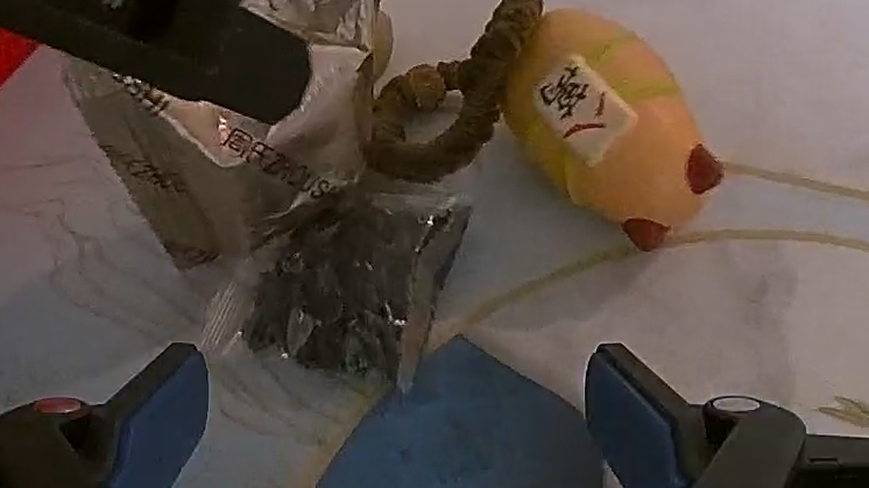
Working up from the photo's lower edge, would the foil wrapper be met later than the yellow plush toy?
no

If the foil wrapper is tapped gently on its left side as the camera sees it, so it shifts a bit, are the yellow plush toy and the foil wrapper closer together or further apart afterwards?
closer together

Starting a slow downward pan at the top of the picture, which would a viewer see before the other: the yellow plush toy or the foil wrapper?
the yellow plush toy

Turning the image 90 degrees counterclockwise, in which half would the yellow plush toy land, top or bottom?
top

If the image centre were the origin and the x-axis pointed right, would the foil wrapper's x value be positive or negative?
negative

